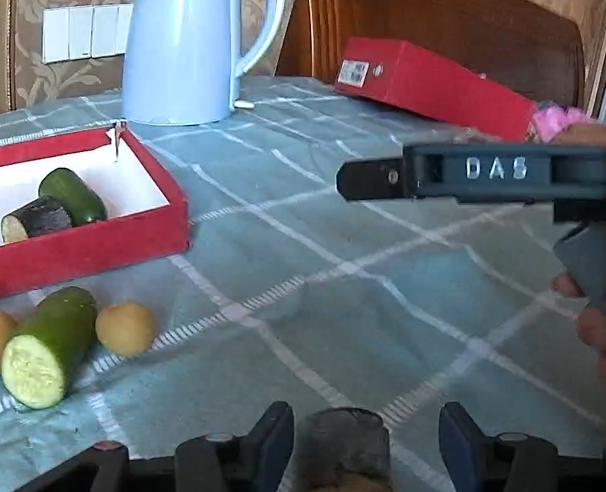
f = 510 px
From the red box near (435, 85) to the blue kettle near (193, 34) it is 14.2 inches.
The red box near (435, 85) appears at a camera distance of 28.3 inches.
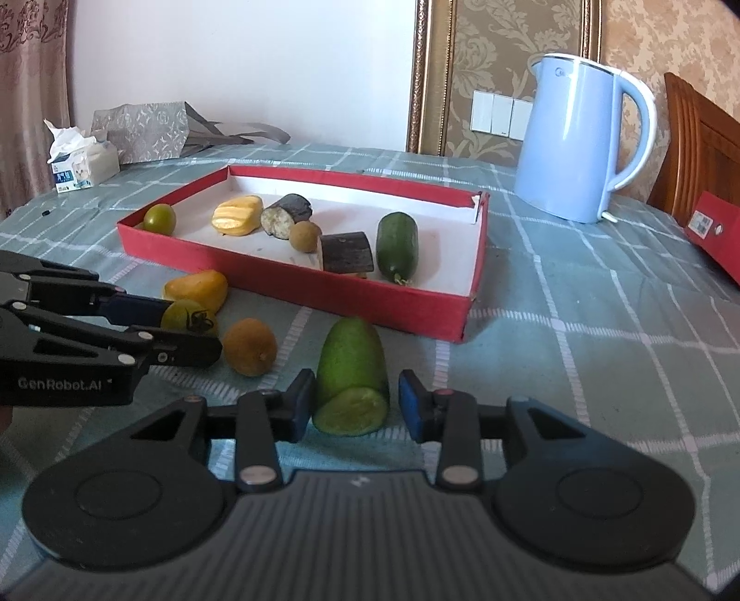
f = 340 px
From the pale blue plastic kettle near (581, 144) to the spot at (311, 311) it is 16.1 inches.
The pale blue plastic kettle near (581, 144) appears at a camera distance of 14.0 inches.
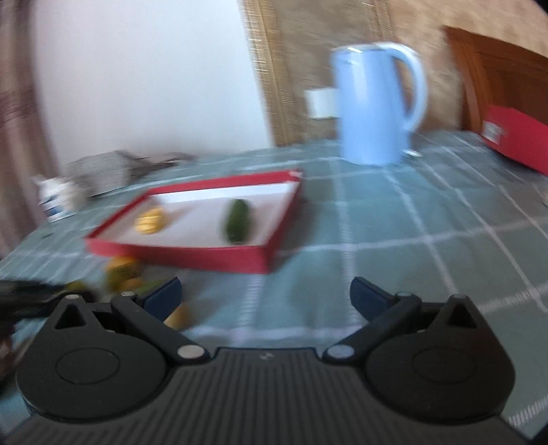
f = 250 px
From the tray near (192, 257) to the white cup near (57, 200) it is 25.5 inches.
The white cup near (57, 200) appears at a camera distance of 22.8 inches.
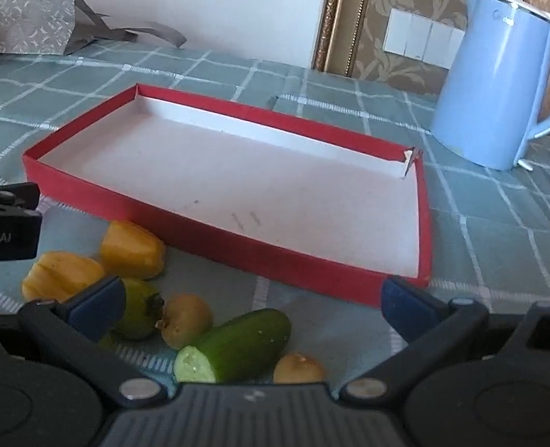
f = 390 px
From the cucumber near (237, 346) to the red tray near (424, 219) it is 7.3 inches.
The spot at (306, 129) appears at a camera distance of 15.1 inches.
